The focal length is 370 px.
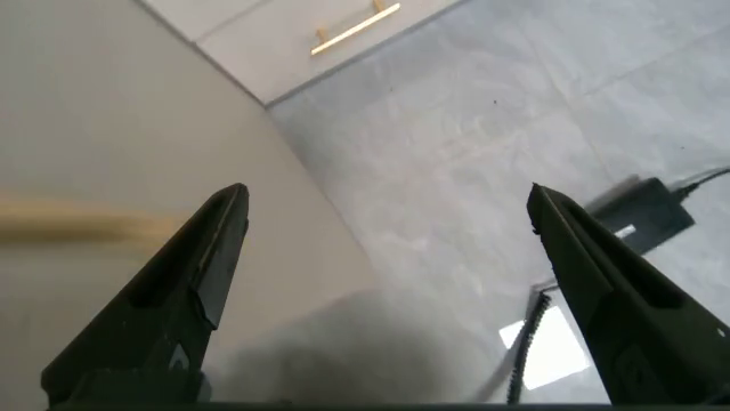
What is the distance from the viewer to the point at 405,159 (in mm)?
742

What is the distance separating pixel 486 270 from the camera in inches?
26.53

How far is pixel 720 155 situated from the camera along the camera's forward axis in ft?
2.000

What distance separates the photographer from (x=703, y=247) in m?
0.601

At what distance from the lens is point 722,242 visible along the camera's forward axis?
1.957 feet

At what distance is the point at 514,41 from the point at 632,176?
33.2cm

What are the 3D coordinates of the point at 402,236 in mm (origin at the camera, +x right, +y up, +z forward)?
(76, -62, 723)

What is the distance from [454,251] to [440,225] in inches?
2.17

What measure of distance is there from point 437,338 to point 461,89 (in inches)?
18.92

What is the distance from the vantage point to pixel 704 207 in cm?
60.3

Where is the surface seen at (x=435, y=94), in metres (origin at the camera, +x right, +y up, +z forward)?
(0.145, 0.223, 0.745)

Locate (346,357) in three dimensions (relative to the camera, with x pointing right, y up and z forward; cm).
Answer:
(-3.2, -29.4, 71.4)

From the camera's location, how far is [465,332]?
671 mm

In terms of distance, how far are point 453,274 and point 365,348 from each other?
0.219m

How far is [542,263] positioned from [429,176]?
0.257 m

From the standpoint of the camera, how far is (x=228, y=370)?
0.766 m

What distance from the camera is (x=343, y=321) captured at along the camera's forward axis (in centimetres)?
72.6

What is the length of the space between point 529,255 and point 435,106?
335mm
